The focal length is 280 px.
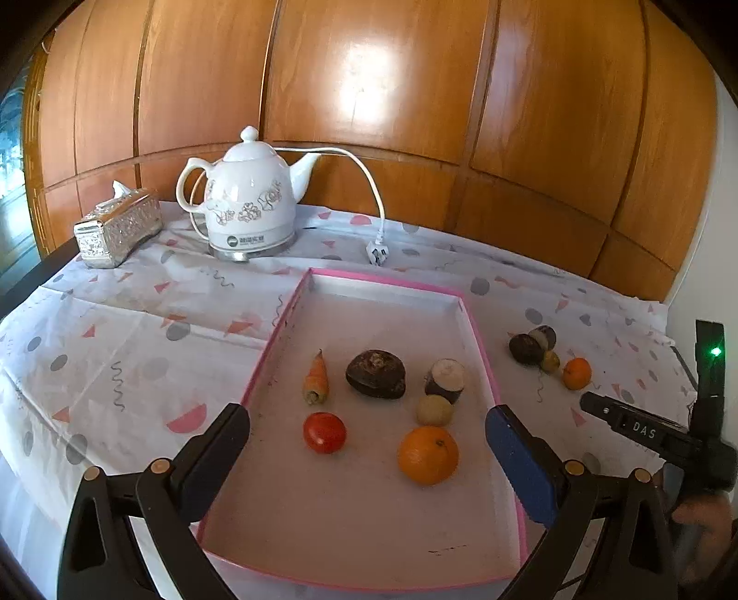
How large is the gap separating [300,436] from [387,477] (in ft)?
0.22

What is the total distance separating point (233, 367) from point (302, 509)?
0.14 m

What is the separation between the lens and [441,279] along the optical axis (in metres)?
0.38

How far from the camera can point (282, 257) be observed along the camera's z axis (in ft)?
1.20

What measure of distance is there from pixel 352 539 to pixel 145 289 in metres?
0.38

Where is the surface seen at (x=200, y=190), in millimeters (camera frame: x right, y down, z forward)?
(-348, -272, 473)

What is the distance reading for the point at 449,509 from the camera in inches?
6.01

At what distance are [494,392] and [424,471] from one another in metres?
0.09

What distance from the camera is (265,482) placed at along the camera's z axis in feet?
0.51

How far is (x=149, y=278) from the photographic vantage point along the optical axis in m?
0.32

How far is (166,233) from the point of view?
43.6 cm

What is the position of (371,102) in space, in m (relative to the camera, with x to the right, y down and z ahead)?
(0.008, -0.373, 0.378)

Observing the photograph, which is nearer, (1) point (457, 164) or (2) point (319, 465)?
(2) point (319, 465)

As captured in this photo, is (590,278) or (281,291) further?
(590,278)

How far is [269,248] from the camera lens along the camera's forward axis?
394 millimetres

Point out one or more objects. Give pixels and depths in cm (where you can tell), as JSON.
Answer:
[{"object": "white electric kettle", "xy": [249, 203], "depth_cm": 33.5}, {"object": "pink-rimmed tray", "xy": [475, 343], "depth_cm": 26.1}, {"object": "dark round fruit", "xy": [376, 374], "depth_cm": 21.2}, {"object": "silver tissue box", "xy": [117, 226]}]

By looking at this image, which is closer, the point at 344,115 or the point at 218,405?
the point at 218,405

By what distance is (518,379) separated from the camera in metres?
0.27
